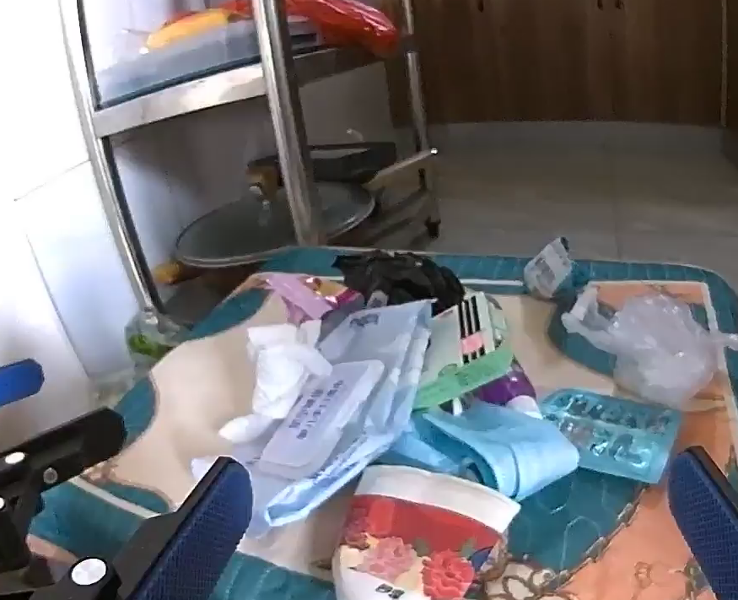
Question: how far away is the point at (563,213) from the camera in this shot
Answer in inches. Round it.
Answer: Maybe 47 inches.

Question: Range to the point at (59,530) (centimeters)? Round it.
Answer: Somewhere near 32 centimeters.

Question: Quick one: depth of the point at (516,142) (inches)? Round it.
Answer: Looks like 68 inches.

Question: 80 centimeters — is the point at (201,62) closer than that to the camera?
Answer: yes

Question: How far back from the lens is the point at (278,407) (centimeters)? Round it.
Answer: About 33 centimeters from the camera.

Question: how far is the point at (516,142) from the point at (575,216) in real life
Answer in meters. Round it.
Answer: My estimate is 0.68 meters.

